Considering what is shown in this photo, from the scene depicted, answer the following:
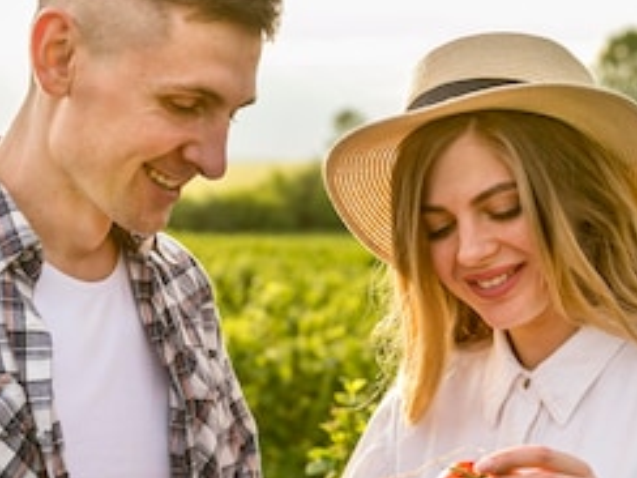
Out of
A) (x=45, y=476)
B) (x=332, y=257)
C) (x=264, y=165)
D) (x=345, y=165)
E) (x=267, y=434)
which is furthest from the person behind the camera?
(x=264, y=165)

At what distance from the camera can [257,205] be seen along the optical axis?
5154 cm

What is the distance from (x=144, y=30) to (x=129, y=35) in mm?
26

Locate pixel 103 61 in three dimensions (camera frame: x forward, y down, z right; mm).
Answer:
(2489, -278, -338)

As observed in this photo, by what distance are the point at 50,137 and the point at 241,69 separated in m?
0.33

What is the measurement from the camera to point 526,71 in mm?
2605

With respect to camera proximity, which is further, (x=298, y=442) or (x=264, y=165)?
(x=264, y=165)

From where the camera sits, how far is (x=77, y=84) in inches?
98.9

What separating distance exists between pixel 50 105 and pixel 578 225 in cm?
89

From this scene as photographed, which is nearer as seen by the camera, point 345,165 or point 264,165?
point 345,165

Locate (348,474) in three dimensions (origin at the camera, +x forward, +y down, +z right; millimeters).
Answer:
(2801, 420, 54)

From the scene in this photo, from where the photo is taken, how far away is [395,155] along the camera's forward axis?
2.80m

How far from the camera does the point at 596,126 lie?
105 inches

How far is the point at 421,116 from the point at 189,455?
2.19ft

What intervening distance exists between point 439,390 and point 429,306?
0.48ft

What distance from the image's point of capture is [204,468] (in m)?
2.58

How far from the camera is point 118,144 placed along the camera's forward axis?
2.48 m

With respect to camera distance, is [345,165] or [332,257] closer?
[345,165]

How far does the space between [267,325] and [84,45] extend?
614 centimetres

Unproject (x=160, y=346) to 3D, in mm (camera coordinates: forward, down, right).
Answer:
(2614, 178, -263)

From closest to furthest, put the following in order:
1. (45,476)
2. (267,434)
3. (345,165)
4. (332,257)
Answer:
1. (45,476)
2. (345,165)
3. (267,434)
4. (332,257)

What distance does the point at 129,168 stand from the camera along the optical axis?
2498 mm

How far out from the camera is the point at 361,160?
283cm
